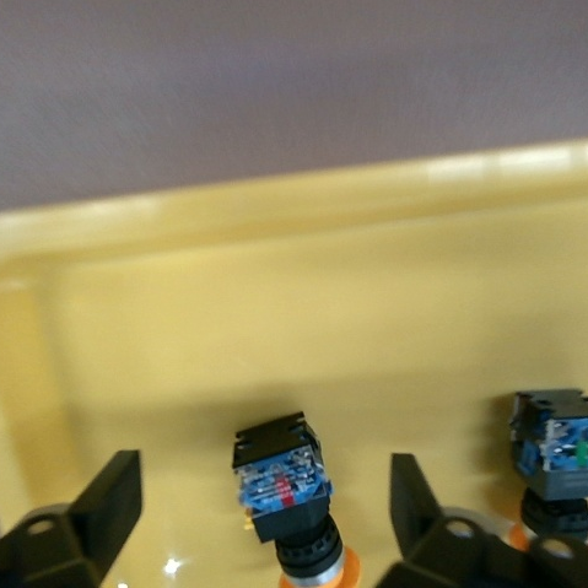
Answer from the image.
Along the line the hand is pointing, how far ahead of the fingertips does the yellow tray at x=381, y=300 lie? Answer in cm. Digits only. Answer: 5
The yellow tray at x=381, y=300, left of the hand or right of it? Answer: right
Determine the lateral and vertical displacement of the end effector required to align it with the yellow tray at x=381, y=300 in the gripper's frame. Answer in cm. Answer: right: 5 and up: 5
